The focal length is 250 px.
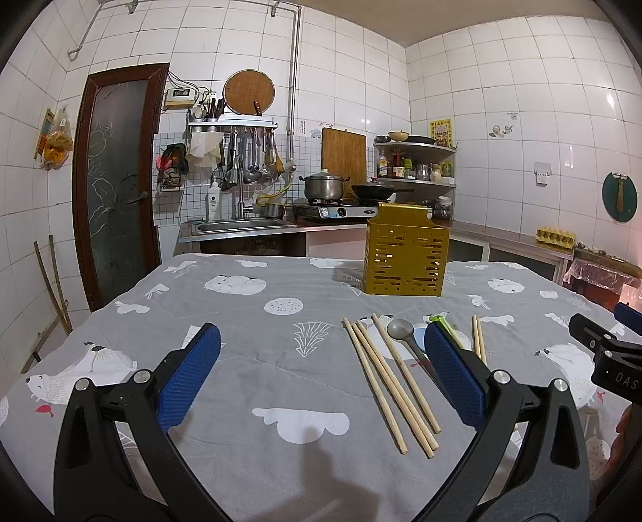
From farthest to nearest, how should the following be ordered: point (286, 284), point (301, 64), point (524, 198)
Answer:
point (301, 64) > point (524, 198) > point (286, 284)

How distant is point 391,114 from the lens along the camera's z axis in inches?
81.73

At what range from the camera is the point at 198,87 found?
1210 millimetres

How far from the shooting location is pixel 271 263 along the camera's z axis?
0.593m

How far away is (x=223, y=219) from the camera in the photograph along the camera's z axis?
150.0 centimetres

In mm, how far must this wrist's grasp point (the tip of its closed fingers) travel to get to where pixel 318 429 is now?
113

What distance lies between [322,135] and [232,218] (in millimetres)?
936

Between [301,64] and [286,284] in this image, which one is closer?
[286,284]

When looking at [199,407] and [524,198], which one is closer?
[199,407]

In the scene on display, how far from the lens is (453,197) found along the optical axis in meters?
1.972

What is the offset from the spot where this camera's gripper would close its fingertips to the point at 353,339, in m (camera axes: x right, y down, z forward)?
(0.041, 0.070, 0.167)

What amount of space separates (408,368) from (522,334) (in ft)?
0.710

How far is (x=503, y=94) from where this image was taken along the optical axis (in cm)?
128.5

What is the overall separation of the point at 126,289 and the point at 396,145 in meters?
2.402

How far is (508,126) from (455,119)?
0.539 meters

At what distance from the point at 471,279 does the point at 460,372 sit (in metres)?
0.533

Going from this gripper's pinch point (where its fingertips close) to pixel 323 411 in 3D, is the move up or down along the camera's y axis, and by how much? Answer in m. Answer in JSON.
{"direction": "down", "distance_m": 0.101}

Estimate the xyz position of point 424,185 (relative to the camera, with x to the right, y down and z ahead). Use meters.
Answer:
(0.957, -0.648, 2.094)

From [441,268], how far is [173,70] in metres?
1.873

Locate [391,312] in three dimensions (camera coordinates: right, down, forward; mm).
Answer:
(112, 90, 378)

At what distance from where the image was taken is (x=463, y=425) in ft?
0.503

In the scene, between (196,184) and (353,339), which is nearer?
(353,339)

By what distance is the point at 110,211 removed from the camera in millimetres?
1163

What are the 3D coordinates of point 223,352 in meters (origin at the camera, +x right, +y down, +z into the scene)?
(-0.114, 0.112, 0.258)

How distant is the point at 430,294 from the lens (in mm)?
439

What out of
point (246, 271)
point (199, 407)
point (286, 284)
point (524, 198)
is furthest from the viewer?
point (524, 198)

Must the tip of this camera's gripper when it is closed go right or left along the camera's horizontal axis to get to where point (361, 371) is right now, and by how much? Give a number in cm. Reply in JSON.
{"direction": "right", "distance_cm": 4.3}
